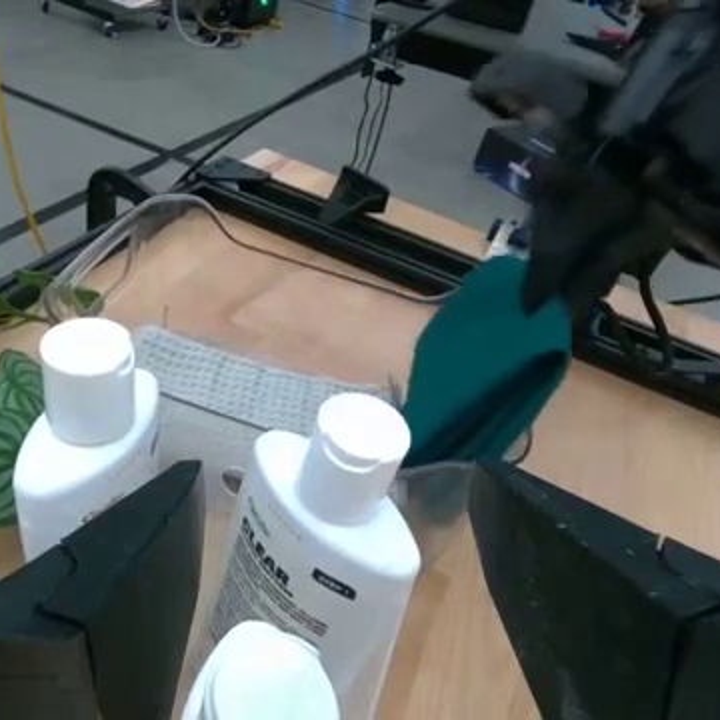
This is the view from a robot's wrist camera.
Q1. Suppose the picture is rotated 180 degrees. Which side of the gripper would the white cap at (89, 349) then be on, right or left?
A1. right

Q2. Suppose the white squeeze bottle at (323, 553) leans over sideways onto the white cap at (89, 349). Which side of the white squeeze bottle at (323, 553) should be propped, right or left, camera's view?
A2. left

